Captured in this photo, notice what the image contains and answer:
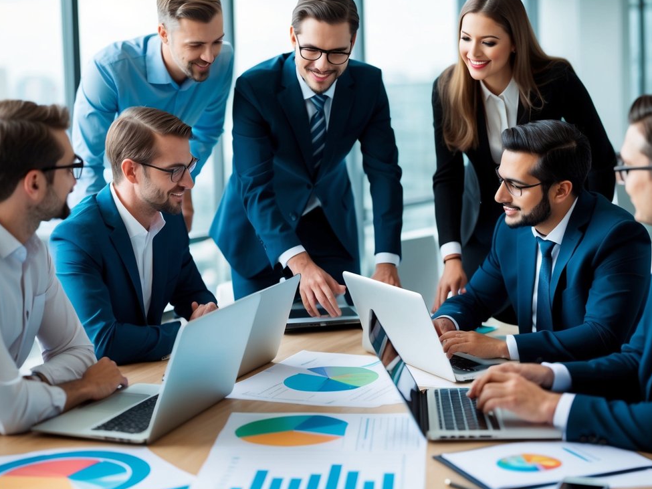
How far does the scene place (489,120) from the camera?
3.05m

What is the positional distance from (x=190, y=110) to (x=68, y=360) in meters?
1.53

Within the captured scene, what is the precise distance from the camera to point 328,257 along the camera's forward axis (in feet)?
10.6

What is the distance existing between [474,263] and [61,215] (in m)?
1.82

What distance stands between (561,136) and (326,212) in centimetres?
100

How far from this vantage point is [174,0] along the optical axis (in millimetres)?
2841

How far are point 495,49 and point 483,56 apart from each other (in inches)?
1.8

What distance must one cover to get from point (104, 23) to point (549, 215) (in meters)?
2.95

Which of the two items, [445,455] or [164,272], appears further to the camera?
[164,272]

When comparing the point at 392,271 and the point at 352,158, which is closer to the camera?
the point at 392,271

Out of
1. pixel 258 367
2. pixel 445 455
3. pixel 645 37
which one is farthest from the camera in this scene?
pixel 645 37

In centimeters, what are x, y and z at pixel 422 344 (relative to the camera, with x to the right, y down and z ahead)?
(24, 25, 206)

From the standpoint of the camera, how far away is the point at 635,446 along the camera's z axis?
1.56m

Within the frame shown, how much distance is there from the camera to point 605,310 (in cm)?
228

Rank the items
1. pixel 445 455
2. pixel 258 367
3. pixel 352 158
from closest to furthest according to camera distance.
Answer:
pixel 445 455 → pixel 258 367 → pixel 352 158

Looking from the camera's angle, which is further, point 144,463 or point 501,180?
point 501,180

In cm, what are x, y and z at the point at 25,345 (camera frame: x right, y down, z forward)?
(-73, 25, 199)

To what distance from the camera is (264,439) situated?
66.3 inches

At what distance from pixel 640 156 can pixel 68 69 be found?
3241mm

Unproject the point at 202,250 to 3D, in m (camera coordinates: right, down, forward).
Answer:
(-0.80, 0.04, 5.31)

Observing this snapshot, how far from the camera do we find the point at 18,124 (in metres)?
1.79

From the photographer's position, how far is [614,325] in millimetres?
2272

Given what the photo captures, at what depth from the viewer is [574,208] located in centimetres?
243
